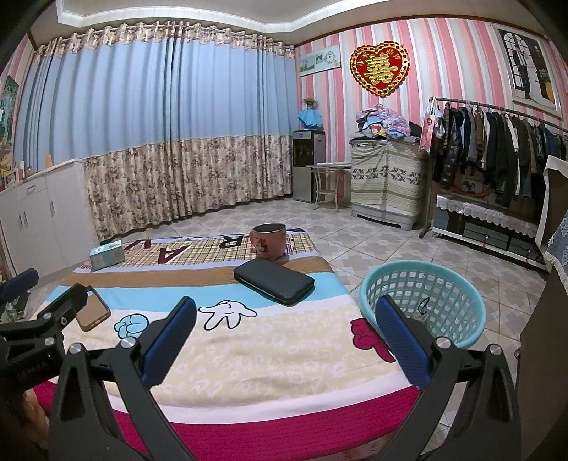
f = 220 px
**What's the depth to the point at (180, 334) (centimetres)?**
8.1

**What's the depth to the point at (186, 357) (centimetres)?**
23.5

**What's the depth to the point at (250, 124) (centimetres)?**
265.0

**What's the depth to the point at (214, 136) (centimetres)?**
241.6

**What's the depth to the point at (285, 297) (centimetres)?**
34.9

**What's the depth to the point at (298, 136) (centimetres)?**
287.0

**What depth would a depth sensor at the camera report for the point at (201, 283) (centimetres)?**
41.0

